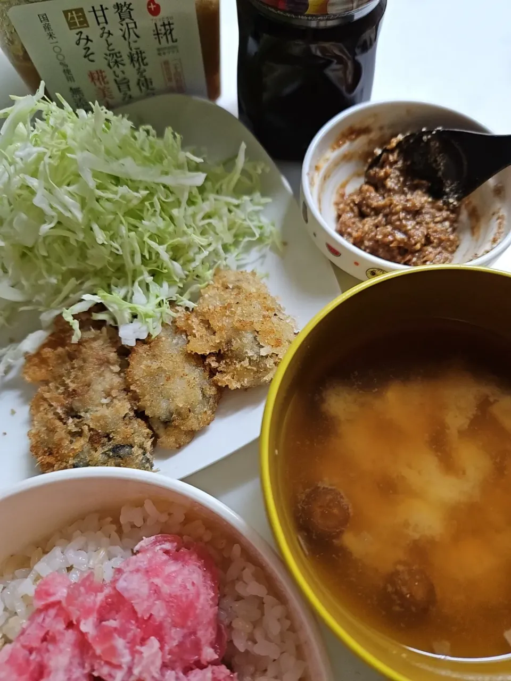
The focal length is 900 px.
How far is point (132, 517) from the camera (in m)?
0.33
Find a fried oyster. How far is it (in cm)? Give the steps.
Position in the image: (84, 404)
Edge pixels: (56, 322), (104, 465)
Span in pixels = sqrt((104 - 56)^2 + (465 - 322)^2) = 151 px
Physical span: about 5.8 cm
Distance = focal length * physical span / span in pixels = 900 * 5.8 / 151 = 34.6 cm
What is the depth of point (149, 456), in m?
0.34
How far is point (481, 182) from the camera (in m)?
0.37
